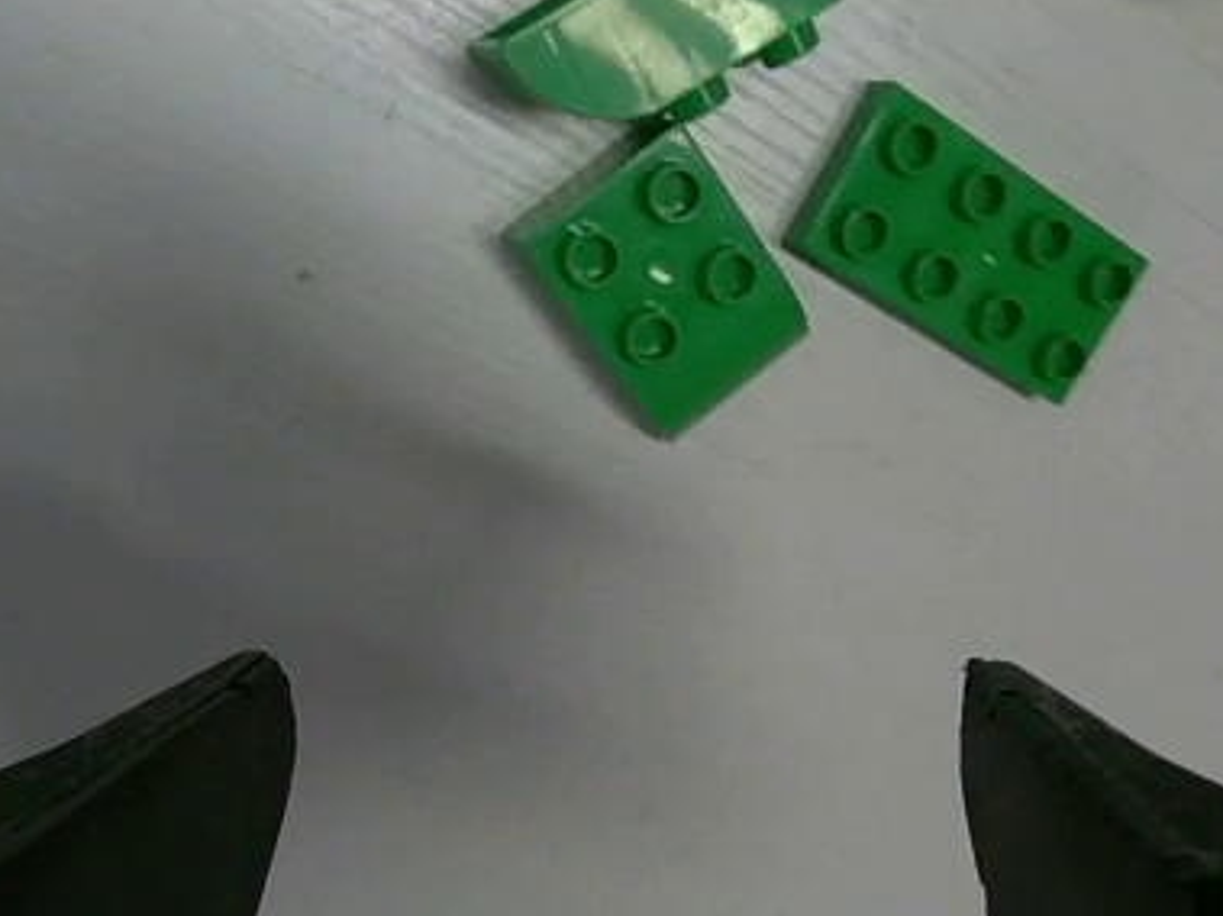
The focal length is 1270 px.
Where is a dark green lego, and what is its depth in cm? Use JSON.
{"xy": [918, 217], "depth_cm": 22.1}
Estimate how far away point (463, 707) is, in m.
0.241
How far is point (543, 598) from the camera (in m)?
0.238
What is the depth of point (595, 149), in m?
0.211
